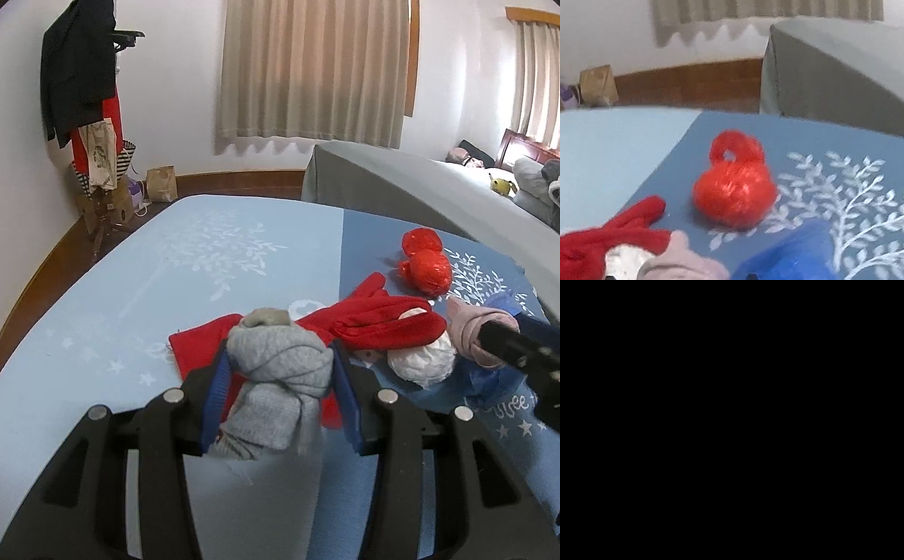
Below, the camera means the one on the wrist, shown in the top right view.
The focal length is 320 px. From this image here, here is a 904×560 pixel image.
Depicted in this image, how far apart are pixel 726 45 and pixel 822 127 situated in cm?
182.3

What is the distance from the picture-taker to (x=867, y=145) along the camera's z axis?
0.320 m

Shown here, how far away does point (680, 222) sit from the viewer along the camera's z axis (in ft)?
0.751

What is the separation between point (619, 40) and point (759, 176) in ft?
6.488

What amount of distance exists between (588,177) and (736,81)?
1.925 metres

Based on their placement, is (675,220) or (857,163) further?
(857,163)

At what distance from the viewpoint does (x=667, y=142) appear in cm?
34.1

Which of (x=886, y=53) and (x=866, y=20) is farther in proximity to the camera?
(x=866, y=20)

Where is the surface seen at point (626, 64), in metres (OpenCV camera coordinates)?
(-0.672, -0.516, 2.015)

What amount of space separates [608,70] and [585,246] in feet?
6.365

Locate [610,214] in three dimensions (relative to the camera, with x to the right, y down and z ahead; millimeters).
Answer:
(-97, 59, 241)

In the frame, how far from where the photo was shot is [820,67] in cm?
109.1

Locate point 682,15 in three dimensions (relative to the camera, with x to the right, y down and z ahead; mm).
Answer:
(-275, -780, 1880)

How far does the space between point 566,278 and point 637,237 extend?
0.166ft

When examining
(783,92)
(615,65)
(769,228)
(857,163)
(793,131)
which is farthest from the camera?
(615,65)

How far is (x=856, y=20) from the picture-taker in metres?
2.025

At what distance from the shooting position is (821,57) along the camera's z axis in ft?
3.504

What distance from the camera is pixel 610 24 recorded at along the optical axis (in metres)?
1.862

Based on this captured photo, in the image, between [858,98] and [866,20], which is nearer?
[858,98]

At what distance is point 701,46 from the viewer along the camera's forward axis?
2.048 m

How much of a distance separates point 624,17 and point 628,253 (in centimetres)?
200.0

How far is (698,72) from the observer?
6.911ft

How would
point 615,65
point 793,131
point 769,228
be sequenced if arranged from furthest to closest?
1. point 615,65
2. point 793,131
3. point 769,228
